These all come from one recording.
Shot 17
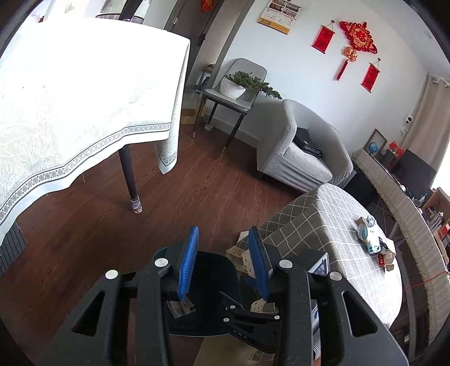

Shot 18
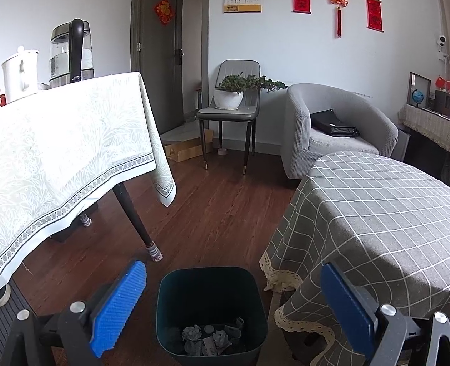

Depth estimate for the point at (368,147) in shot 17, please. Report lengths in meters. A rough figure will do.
1.3 m
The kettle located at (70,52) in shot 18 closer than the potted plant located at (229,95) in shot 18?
yes
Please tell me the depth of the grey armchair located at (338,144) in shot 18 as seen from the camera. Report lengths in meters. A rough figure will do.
1.1 m
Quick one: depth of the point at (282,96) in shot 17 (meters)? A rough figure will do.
1.4 m
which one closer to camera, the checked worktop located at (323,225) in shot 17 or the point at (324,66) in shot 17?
the checked worktop located at (323,225) in shot 17
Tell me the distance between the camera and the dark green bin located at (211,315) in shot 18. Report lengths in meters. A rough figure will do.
0.6 m
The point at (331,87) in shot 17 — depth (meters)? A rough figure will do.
1.2 m
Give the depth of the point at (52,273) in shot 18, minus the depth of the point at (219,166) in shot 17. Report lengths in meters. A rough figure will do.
-0.6 m
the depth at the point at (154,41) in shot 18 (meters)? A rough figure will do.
2.1 m
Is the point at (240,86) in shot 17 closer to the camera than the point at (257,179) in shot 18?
yes
